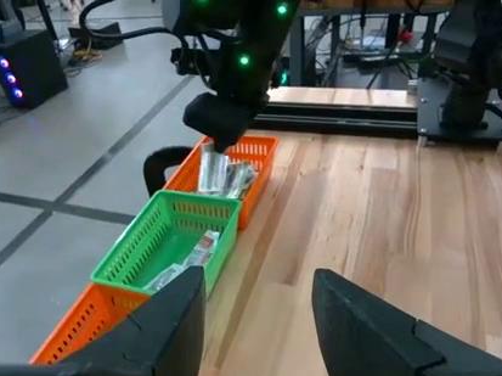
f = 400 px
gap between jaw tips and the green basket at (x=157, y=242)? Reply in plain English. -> The straight-line distance between the gripper tips and the green basket is 38.4 cm.
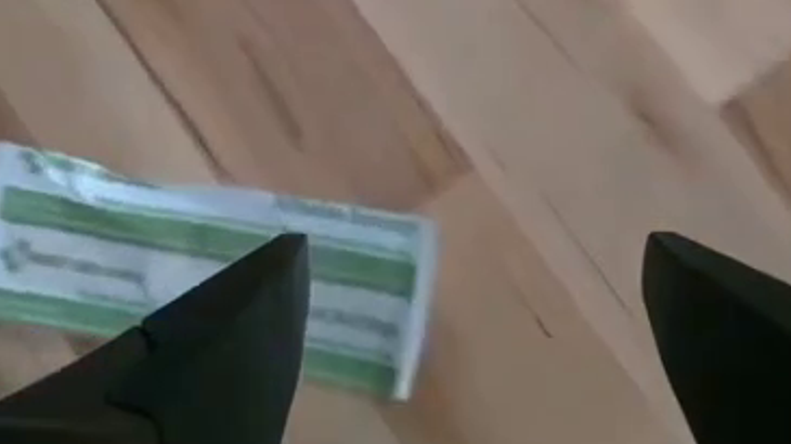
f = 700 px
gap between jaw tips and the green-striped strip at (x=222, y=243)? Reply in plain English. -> The straight-line distance between the gripper tips and the green-striped strip at (x=222, y=243) is 6.0 cm.
